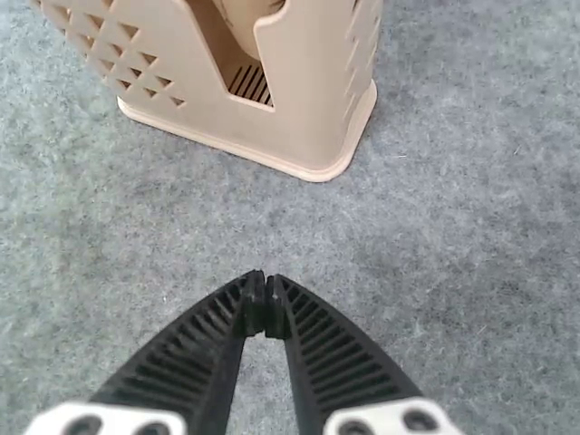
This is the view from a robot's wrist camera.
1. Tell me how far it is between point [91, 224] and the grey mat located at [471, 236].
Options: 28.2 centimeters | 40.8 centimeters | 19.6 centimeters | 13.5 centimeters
19.6 centimeters
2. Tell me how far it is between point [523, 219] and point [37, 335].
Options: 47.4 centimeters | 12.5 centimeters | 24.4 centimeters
24.4 centimeters
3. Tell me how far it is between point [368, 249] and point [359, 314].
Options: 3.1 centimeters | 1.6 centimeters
3.1 centimeters
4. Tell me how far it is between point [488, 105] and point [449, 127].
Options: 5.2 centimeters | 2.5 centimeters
2.5 centimeters
